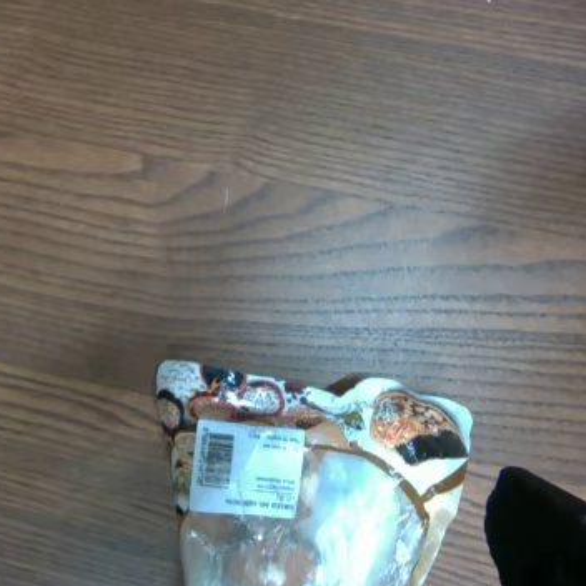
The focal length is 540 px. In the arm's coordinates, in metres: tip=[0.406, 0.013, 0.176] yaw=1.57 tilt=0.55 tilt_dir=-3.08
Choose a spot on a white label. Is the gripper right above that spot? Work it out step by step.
White label: pixel (247, 456)
Going straight down, the gripper lands at: (234, 406)
Gap right in the image ~ 0.006 m
Gap up in the image ~ -0.022 m
Image right, in the arm's axes = (cos(yaw), sin(yaw)) = (cos(1.57), sin(1.57)) = (0.001, 1.000)
Image up, in the arm's axes = (-sin(yaw), cos(yaw)) = (-1.000, 0.001)
Move = gap right * image right + gap up * image up = 0.006 * (0.001, 1.000) + (-0.022) * (-1.000, 0.001) = (0.022, 0.006) m
Goal = tip + move = (0.406, 0.013) + (0.022, 0.006) = (0.428, 0.019) m
Distance to move = sqrt(0.022**2 + 0.006**2) = 0.023 m
Lined up (within 0.02 m)? 0.023 >= 0.02, so no
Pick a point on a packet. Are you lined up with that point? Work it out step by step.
Packet: pixel (317, 473)
Going straight down, the gripper lands at: (234, 406)
Gap right in the image ~ 0.038 m
Gap up in the image ~ -0.030 m
Image right, in the arm's axes = (cos(yaw), sin(yaw)) = (cos(1.57), sin(1.57)) = (0.001, 1.000)
Image up, in the arm's axes = (-sin(yaw), cos(yaw)) = (-1.000, 0.001)
Move = gap right * image right + gap up * image up = 0.038 * (0.001, 1.000) + (-0.030) * (-1.000, 0.001) = (0.030, 0.038) m
Goal = tip + move = (0.406, 0.013) + (0.030, 0.038) = (0.436, 0.051) m
Distance to move = sqrt(0.030**2 + 0.038**2) = 0.048 m
Lined up (within 0.02 m)? 0.048 >= 0.02, so no
